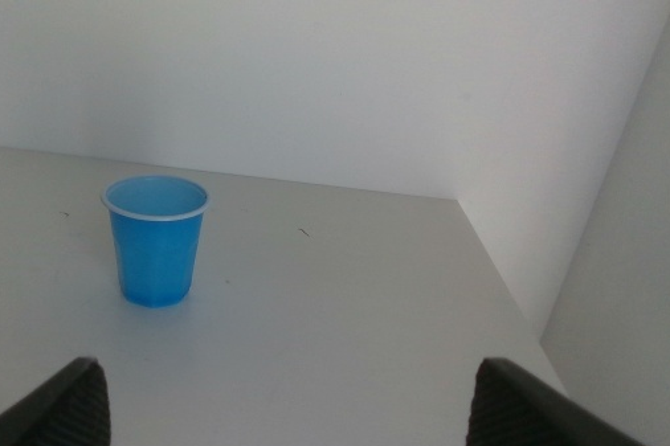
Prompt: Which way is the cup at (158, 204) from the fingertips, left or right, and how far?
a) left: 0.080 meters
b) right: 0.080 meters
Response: a)

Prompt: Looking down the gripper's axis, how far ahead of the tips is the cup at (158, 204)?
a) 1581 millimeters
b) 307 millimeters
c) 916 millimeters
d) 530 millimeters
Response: b)

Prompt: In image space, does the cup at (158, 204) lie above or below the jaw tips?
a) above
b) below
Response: a)

